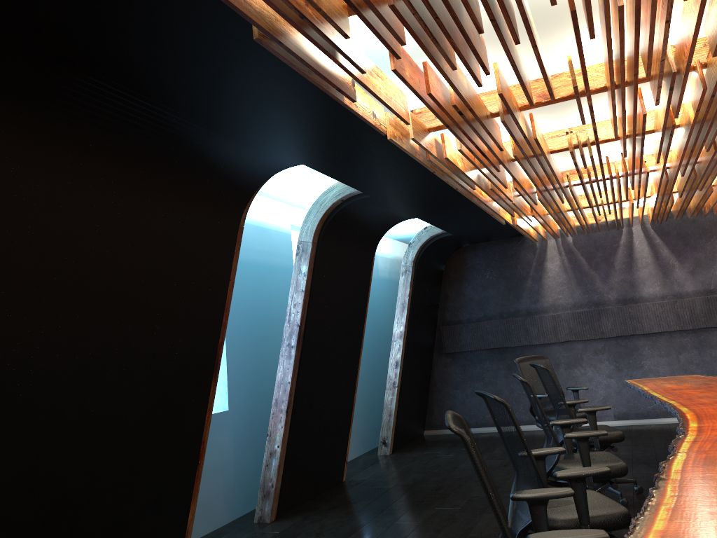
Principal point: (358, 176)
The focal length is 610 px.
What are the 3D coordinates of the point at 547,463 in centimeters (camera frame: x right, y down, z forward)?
(139, 211, 452)

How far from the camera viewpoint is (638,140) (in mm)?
5292

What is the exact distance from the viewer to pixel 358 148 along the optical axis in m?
4.77

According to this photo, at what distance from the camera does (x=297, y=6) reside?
2.53 m

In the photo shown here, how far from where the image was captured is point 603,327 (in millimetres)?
9624

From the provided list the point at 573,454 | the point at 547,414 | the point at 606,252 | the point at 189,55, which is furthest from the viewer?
the point at 606,252

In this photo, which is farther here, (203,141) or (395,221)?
(395,221)

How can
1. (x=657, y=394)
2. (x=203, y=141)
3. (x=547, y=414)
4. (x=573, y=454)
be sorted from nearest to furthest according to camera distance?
(x=203, y=141) < (x=573, y=454) < (x=657, y=394) < (x=547, y=414)

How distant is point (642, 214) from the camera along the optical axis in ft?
28.0

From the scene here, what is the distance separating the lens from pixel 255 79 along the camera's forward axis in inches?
135

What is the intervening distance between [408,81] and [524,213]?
461 centimetres

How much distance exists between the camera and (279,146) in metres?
4.54

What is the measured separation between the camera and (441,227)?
8.57 m

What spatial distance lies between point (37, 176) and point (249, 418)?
4348 millimetres

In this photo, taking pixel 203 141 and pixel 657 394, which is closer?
pixel 203 141

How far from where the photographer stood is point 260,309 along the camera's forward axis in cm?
741

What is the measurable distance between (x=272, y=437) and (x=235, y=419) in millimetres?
622

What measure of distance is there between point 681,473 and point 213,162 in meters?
3.41

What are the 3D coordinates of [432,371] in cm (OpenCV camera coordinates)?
(127, 335, 1055)

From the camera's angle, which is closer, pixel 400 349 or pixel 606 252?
pixel 400 349

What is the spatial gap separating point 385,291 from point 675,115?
7.68 m

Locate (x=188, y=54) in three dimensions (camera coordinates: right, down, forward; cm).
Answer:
(-85, -61, 308)

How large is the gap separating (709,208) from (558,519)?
688 centimetres
